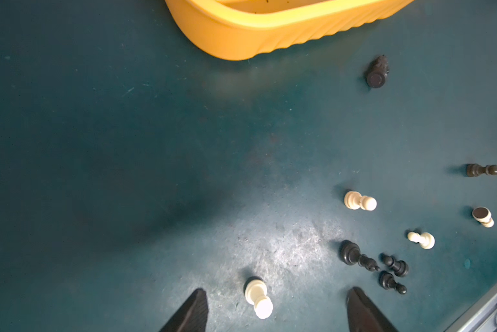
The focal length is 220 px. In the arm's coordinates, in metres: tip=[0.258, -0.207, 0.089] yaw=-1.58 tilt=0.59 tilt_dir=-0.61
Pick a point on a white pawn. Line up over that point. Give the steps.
White pawn: pixel (256, 297)
Going straight down, the gripper lands at: (240, 253)
Gap right in the picture: about 0.009 m
Gap up in the picture: about -0.028 m
Picture right, in the arm's axes = (cos(yaw), sin(yaw)) = (cos(-1.58), sin(-1.58)) = (-0.009, -1.000)
Picture up, in the arm's axes = (-sin(yaw), cos(yaw)) = (1.000, -0.009)
Move = gap right * picture right + gap up * picture up = 0.009 * (-0.009, -1.000) + (-0.028) * (1.000, -0.009) = (-0.028, -0.009) m
New position = tip + move = (0.258, -0.207) + (-0.028, -0.009) = (0.230, -0.216) m
Length of the move = sqrt((-0.028)^2 + (-0.009)^2) = 0.029 m
Lined up already (within 0.02 m)? 0.029 >= 0.02, so no
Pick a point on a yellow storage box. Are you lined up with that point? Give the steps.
Yellow storage box: pixel (239, 26)
Going straight down, the gripper lands at: (240, 253)
Gap right in the picture: about -0.013 m
Gap up in the picture: about 0.121 m
Picture right, in the arm's axes = (cos(yaw), sin(yaw)) = (cos(-1.58), sin(-1.58)) = (-0.009, -1.000)
Picture up, in the arm's axes = (-sin(yaw), cos(yaw)) = (1.000, -0.009)
Move = gap right * picture right + gap up * picture up = -0.013 * (-0.009, -1.000) + 0.121 * (1.000, -0.009) = (0.121, 0.012) m
New position = tip + move = (0.258, -0.207) + (0.121, 0.012) = (0.379, -0.195) m
Length of the move = sqrt(0.121^2 + 0.012^2) = 0.122 m
Lined up (within 0.02 m)? 0.122 >= 0.02, so no
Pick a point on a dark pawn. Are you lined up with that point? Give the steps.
Dark pawn: pixel (476, 170)
Going straight down, the gripper lands at: (240, 253)
Gap right in the picture: about 0.272 m
Gap up in the picture: about 0.064 m
Picture right, in the arm's axes = (cos(yaw), sin(yaw)) = (cos(-1.58), sin(-1.58)) = (-0.009, -1.000)
Picture up, in the arm's axes = (-sin(yaw), cos(yaw)) = (1.000, -0.009)
Move = gap right * picture right + gap up * picture up = 0.272 * (-0.009, -1.000) + 0.064 * (1.000, -0.009) = (0.062, -0.273) m
New position = tip + move = (0.258, -0.207) + (0.062, -0.273) = (0.320, -0.480) m
Length of the move = sqrt(0.062^2 + (-0.273)^2) = 0.280 m
Lined up (within 0.02 m)? 0.280 >= 0.02, so no
